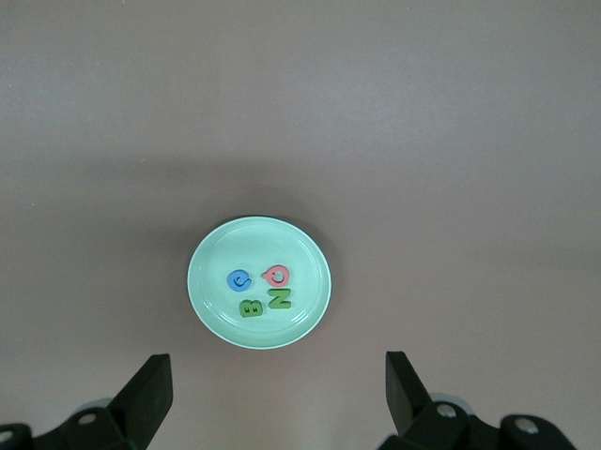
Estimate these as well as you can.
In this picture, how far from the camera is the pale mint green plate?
about 53.0 cm

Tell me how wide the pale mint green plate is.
about 19.8 cm

